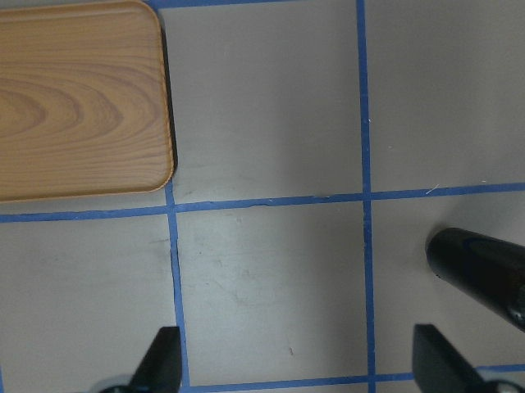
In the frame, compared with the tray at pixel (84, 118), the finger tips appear lower.
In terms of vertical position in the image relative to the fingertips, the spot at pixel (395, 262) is further up.
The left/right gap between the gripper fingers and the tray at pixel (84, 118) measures 23 cm to the left.
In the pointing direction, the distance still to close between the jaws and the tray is 31 cm.
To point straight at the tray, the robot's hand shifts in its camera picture up.
